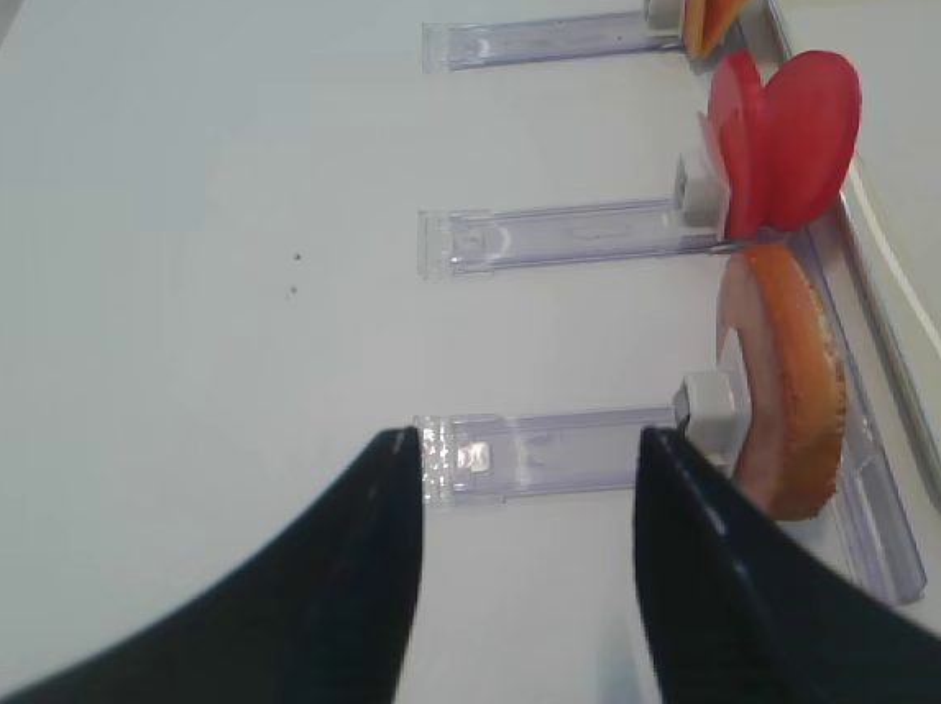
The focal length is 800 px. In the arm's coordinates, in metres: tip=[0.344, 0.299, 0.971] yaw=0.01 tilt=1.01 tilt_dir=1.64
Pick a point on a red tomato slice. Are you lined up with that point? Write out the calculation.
Red tomato slice: pixel (813, 92)
Spot straight below the gripper: (581, 689)
Gap right in the image ≈ 0.111 m
Gap up in the image ≈ 0.209 m
Image right, in the arm's axes = (cos(yaw), sin(yaw)) = (cos(0.01), sin(0.01)) = (1.000, 0.010)
Image up, in the arm's axes = (-sin(yaw), cos(yaw)) = (-0.010, 1.000)
Move = gap right × image right + gap up × image up = 0.111 × (1.000, 0.010) + 0.209 × (-0.010, 1.000) = (0.109, 0.210) m
New position = tip + move = (0.344, 0.299) + (0.109, 0.210) = (0.453, 0.509) m
Distance to move = √(0.109² + 0.210²) = 0.237 m
Lined up (within 0.02 m)? 0.237 ≥ 0.02, so no
